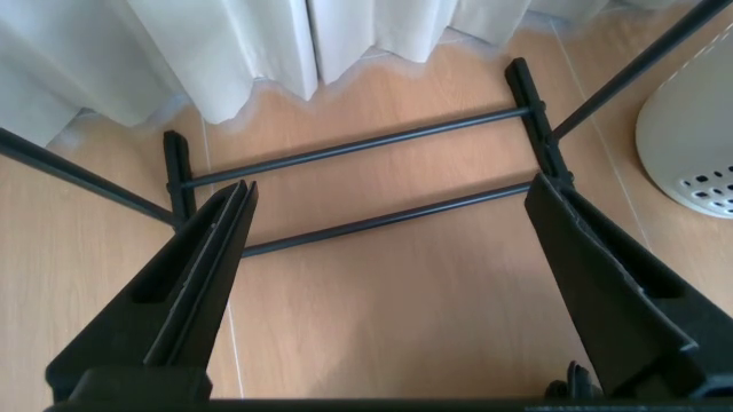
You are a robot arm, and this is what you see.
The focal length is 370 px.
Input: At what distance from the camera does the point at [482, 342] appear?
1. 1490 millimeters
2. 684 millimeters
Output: 2
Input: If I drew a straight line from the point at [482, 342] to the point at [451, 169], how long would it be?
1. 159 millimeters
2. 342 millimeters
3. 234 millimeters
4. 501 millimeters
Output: 2
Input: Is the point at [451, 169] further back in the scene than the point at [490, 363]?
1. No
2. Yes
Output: 2
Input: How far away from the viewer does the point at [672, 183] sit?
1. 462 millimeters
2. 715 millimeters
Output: 2
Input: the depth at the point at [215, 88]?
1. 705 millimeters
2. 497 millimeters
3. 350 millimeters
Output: 1
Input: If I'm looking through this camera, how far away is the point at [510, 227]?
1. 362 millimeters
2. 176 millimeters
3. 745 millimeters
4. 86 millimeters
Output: 3
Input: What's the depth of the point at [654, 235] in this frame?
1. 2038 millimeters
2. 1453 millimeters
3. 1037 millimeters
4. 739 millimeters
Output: 4
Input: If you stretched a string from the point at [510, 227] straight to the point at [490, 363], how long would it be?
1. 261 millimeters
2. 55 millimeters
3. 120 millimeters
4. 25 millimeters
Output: 1
